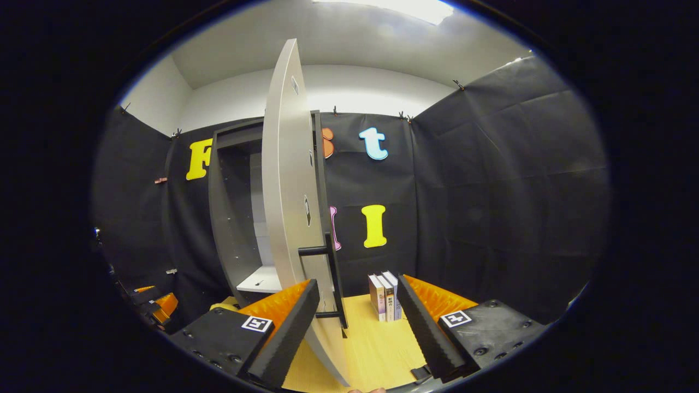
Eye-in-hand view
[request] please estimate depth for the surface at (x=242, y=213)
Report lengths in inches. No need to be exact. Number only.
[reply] 22
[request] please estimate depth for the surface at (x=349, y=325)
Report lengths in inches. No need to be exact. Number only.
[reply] 22
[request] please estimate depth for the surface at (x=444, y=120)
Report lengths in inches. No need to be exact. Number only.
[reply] 30
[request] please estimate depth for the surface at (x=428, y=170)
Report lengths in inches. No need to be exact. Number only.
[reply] 38
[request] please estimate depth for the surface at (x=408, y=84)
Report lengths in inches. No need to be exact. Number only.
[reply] 57
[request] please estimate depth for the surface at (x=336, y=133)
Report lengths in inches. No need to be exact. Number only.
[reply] 41
